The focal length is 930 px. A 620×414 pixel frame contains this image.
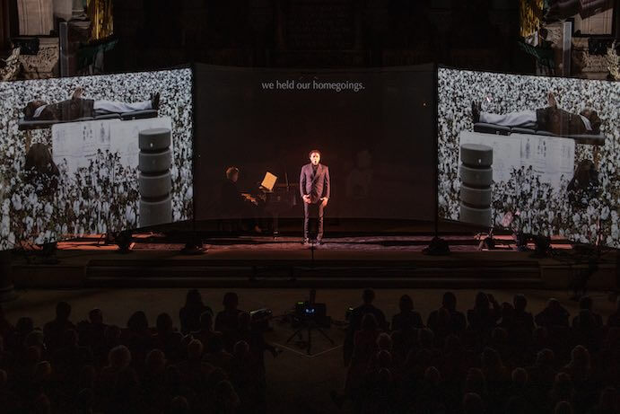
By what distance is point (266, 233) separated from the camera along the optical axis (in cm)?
2281

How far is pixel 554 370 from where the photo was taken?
1048cm

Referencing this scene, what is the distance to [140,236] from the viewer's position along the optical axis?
22688 mm

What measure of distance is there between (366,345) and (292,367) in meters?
2.86

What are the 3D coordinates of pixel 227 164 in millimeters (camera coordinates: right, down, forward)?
(-1687, -862, 18922)

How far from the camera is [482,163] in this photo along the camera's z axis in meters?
17.5

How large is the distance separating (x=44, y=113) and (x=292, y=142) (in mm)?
5535

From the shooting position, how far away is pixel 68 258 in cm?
2044

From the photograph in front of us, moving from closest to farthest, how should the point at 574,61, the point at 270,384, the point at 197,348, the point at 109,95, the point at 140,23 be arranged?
the point at 197,348, the point at 270,384, the point at 109,95, the point at 574,61, the point at 140,23

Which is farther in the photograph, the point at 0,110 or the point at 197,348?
the point at 0,110

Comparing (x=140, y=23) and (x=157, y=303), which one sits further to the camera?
(x=140, y=23)

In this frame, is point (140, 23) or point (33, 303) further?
point (140, 23)

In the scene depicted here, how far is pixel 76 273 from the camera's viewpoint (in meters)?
19.5

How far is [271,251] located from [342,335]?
5337mm

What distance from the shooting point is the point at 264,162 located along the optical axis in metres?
19.2

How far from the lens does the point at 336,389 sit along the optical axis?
44.3ft

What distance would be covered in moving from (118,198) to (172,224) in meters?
2.46

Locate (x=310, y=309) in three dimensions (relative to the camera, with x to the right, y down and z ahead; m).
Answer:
(0.02, 1.73, 15.63)

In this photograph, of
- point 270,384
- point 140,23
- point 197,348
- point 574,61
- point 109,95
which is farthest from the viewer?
point 140,23

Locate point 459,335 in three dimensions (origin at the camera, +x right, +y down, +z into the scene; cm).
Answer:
(198, 170, 1225)

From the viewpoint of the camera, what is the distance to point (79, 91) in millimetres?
16156

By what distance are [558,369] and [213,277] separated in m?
10.1

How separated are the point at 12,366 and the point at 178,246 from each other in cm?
1114
